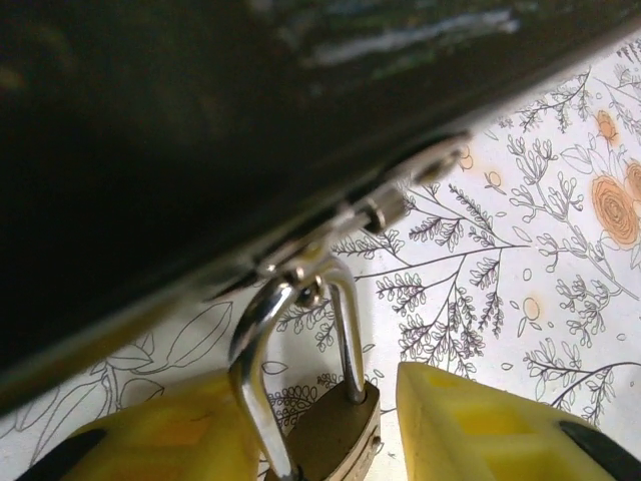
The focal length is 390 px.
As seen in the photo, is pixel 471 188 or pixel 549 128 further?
pixel 549 128

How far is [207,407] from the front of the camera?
7.2 cm

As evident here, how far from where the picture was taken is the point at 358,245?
0.409ft

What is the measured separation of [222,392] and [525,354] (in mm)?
117

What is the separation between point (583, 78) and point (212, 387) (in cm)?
26.3

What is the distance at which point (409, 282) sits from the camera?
12.9cm

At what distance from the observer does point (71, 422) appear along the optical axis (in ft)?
0.264

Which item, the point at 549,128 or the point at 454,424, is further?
the point at 549,128

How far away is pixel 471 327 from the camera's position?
136mm

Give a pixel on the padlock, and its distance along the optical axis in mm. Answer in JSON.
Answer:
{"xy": [336, 441], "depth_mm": 84}

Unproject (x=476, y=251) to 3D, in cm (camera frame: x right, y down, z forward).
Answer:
(5.8, 0.4, 14.8)

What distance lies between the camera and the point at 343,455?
3.17 inches

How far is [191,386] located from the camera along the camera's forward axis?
0.080 m

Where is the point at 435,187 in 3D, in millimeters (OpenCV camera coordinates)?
(42, -20, 147)

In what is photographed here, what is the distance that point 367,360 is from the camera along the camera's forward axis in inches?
4.51

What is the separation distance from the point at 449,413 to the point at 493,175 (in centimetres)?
12.4

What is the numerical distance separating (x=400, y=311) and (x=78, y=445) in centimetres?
9.0

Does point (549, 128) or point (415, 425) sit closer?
point (415, 425)
